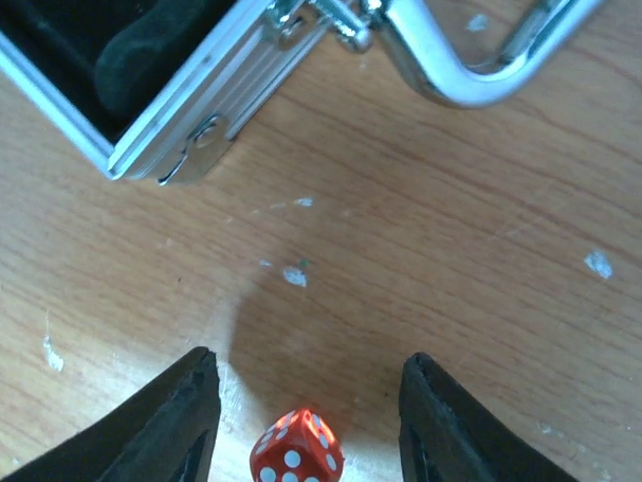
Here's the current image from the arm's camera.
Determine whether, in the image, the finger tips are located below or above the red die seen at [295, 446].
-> above
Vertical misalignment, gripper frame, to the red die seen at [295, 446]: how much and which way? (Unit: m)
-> 0.008 metres down
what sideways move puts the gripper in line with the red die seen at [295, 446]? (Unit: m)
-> 0.004 metres left
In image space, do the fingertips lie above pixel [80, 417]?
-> yes
